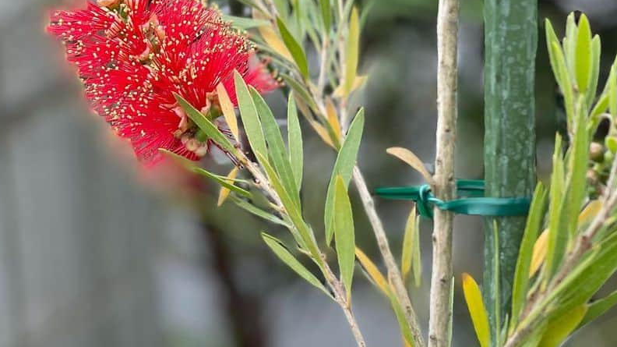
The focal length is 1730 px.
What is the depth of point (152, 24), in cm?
53.0
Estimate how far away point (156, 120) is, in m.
0.539
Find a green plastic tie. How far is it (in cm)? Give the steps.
Location: (463, 200)
Edge pixels: (375, 192), (529, 207)
Size in pixels = sqrt((529 - 375)^2 + (207 - 192)^2) = 155 px
True size ≈ 4.6 cm
Depth = focal length * true size / size in pixels = 1730 * 4.6 / 155 = 51.3 cm
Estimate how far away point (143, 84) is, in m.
0.530
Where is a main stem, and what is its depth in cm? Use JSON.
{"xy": [449, 118], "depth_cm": 52.0}
